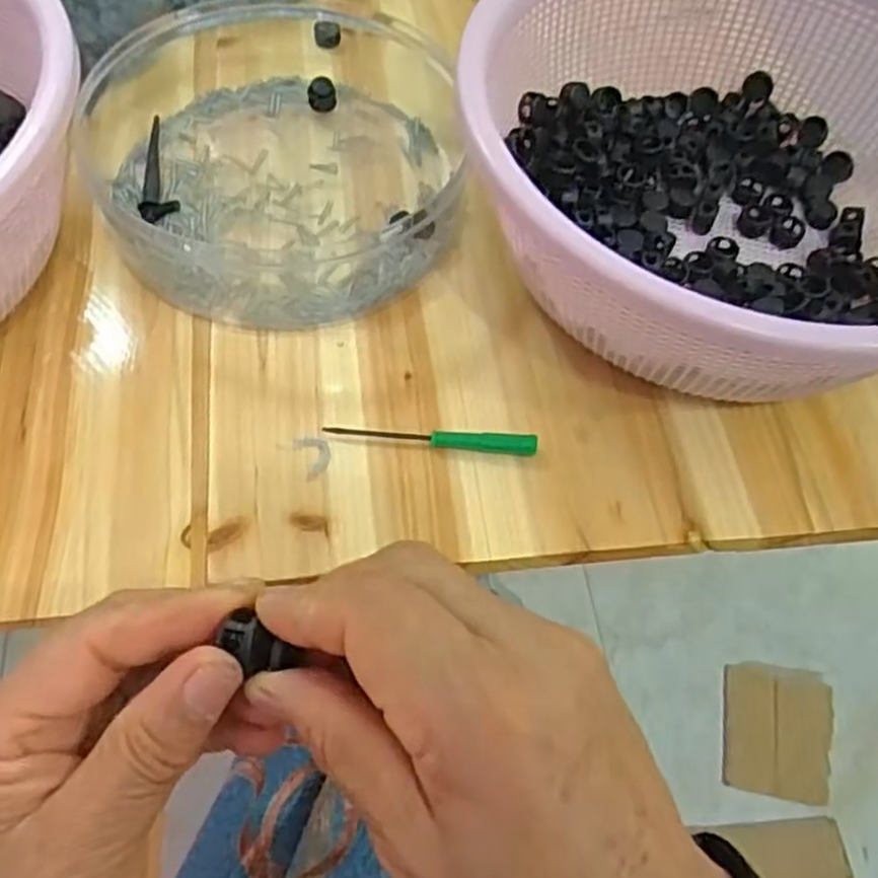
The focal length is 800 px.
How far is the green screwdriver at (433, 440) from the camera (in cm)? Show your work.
Edges: (323, 431), (538, 442)
True size across the view ≈ 10.0 cm
Size in the image = sqrt((538 - 323)^2 + (442 - 431)^2) = 215 px
Depth = focal length * true size / size in the image = 800 * 10.0 / 215 = 37.2 cm
